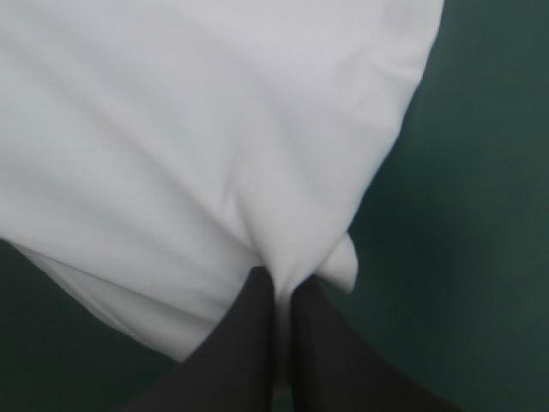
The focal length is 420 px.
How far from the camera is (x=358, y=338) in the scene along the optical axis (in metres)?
0.082

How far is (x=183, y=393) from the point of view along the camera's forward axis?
0.063 meters

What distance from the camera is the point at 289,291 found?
0.105m

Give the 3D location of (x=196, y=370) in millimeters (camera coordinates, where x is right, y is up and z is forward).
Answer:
(-13, -31, 71)

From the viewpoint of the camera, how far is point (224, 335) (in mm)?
83

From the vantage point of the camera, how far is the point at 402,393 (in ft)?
0.206

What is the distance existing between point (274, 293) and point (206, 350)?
0.029 m

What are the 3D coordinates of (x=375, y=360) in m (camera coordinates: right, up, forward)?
(0.018, -0.030, 0.074)

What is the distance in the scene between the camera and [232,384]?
66 millimetres

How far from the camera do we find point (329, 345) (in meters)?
0.079

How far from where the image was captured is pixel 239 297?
0.099 metres

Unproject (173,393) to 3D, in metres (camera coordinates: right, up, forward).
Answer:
(-0.015, -0.031, 0.063)

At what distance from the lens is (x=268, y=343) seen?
0.293 feet
